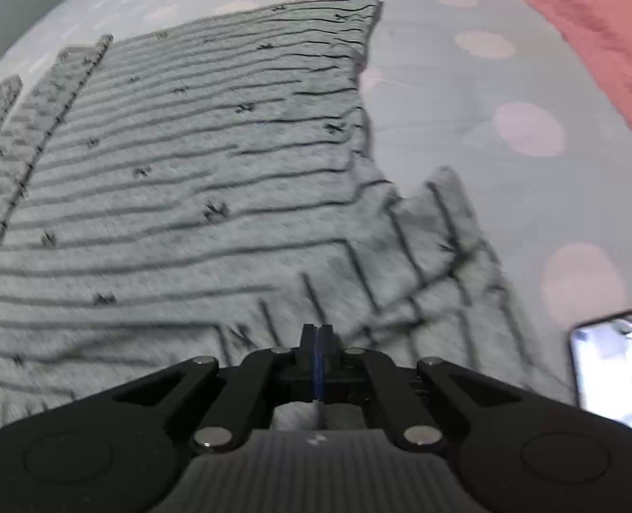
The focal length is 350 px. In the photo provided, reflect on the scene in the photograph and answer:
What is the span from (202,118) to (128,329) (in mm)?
198

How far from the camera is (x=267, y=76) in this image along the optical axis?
0.32 meters

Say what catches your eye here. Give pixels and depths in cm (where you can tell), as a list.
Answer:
- dotted bedsheet (491, 128): 26.6 cm
- phone (617, 380): 16.1 cm
- pink pillow (610, 23)

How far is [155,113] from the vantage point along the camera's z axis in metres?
0.31

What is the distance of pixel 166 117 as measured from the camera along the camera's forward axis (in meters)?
0.30

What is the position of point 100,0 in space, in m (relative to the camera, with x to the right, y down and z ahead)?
(-0.636, -0.736, 0.678)

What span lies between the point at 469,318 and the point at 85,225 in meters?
0.29

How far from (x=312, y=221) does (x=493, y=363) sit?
0.473 feet

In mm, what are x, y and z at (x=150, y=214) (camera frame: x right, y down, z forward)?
(-127, -31, 249)

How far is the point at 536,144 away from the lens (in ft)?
0.83

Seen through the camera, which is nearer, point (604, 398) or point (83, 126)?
point (604, 398)

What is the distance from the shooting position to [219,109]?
29.9 cm

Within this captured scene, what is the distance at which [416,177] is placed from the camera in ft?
0.80

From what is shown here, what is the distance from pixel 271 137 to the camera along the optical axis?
0.27m

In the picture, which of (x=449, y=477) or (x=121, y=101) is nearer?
(x=449, y=477)

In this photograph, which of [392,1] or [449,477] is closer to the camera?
[449,477]

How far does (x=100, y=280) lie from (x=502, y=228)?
0.29 m

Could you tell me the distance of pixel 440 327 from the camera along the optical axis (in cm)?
18.8
